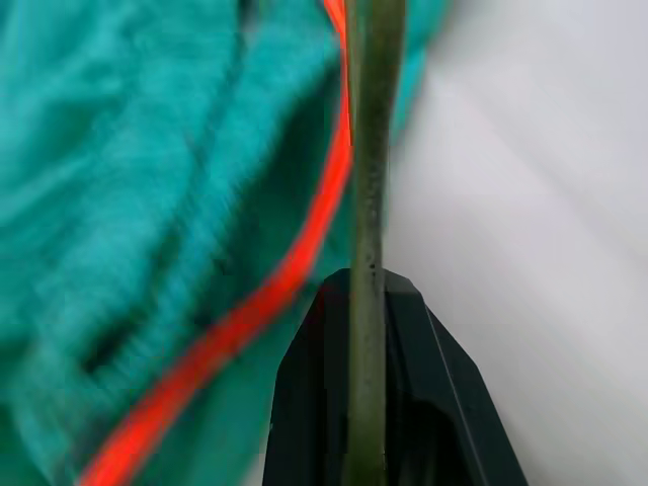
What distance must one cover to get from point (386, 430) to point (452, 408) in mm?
11

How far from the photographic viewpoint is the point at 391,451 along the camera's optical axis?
0.062 metres

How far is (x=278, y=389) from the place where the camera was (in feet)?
0.203

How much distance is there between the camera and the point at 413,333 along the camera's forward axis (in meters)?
0.067

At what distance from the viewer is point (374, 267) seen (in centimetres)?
6.8

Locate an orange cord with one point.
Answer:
(254,305)

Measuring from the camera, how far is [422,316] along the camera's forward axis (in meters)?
0.070

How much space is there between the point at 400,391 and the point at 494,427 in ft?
0.047

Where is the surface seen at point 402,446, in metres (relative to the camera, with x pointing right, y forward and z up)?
(0.012, 0.061, -0.032)

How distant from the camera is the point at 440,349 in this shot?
6.6 centimetres

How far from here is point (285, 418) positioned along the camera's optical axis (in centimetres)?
5.8

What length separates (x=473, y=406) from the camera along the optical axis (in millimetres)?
59

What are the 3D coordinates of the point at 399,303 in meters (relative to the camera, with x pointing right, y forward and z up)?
(0.014, 0.071, -0.011)
